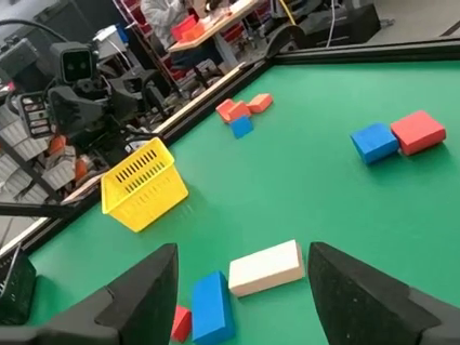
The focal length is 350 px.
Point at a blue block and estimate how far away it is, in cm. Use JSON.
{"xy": [212, 314], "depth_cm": 27.3}
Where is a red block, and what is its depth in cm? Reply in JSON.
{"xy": [419, 133], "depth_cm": 28.6}
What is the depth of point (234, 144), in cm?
53.3
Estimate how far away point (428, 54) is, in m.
0.40
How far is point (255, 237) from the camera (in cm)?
34.0
